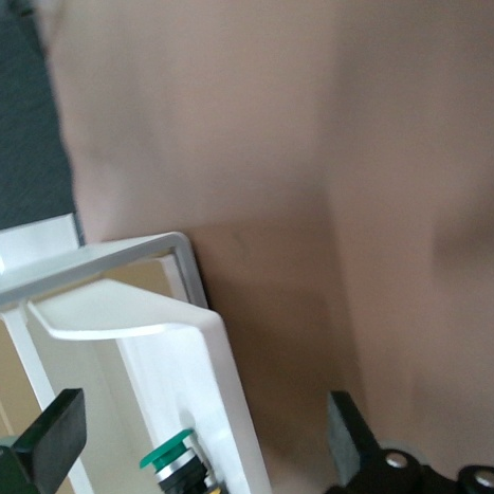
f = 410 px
As viewed from the wrist camera, by how much is the button at pixel (172, 458) above or below the gripper's line?
[A] 0.104 meters down [B] 0.104 meters up
Answer: A
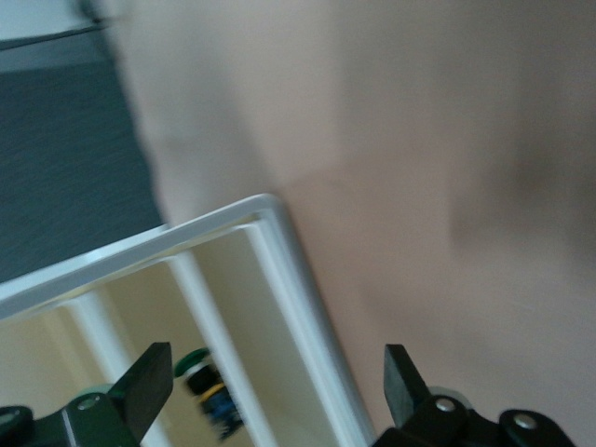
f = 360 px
As viewed from the wrist camera, by how much is the green button at pixel (208, 389) above or below the gripper's line?
[A] 0.078 meters up [B] 0.078 meters down
Answer: B
